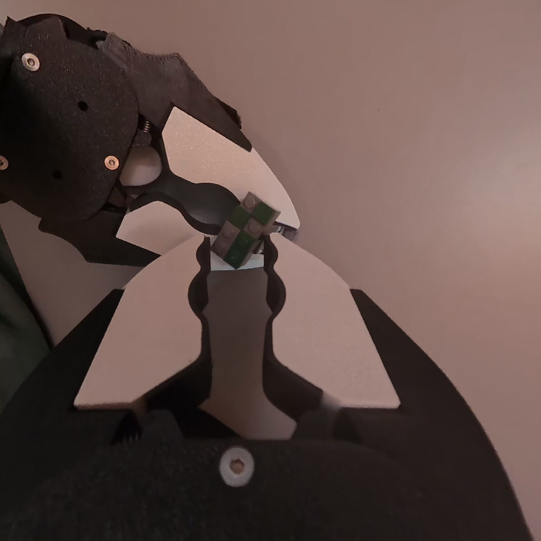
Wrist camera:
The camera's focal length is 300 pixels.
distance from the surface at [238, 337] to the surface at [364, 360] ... 153 millimeters
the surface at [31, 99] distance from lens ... 101 millimeters
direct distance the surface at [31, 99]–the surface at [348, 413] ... 148 millimeters
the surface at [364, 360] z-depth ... 76 millimeters
